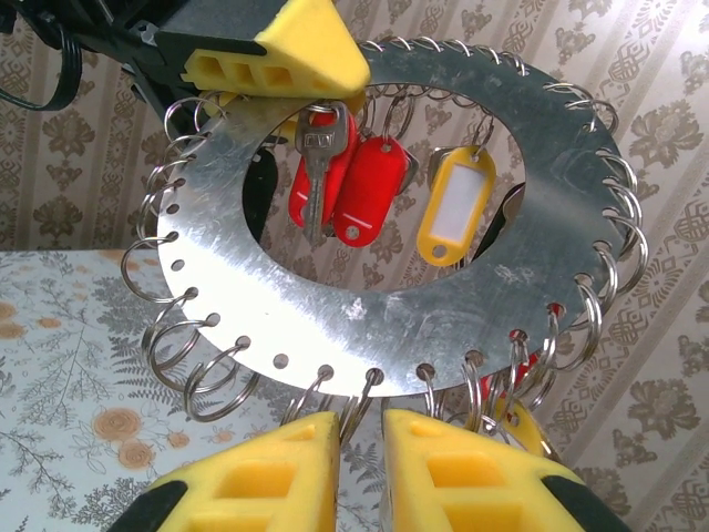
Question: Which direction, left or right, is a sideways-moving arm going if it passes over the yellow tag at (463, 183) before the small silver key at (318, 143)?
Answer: left

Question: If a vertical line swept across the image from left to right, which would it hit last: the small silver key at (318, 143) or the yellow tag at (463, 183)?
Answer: the yellow tag

